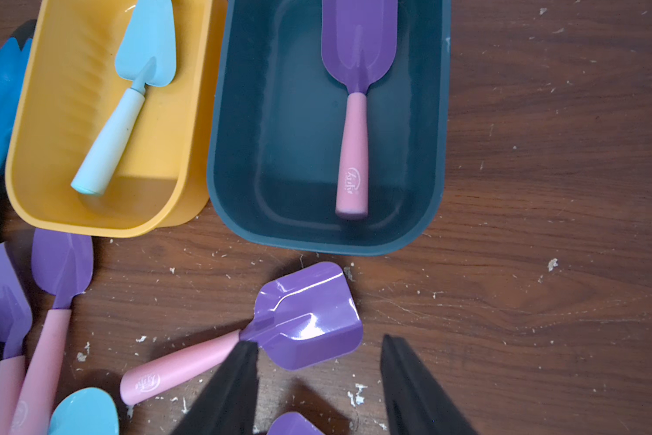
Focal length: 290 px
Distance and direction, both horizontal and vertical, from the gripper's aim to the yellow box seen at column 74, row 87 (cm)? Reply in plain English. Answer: Approximately 23.0 cm to the left and 4.3 cm up.
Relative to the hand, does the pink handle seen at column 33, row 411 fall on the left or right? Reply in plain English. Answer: Easy: left.
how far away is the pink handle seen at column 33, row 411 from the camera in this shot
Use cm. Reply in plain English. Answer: 24.8 cm or so.
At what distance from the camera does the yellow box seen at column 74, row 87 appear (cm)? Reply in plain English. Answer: 28.6 cm from the camera.
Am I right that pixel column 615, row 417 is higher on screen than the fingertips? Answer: No.
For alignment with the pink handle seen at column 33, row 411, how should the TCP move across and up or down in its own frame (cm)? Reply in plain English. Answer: The alignment correction needed for the pink handle seen at column 33, row 411 in the gripper's frame is 23.3 cm to the left and 17.9 cm down.
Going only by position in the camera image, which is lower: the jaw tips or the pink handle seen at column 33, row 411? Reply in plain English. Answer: The pink handle seen at column 33, row 411 is lower in the camera image.
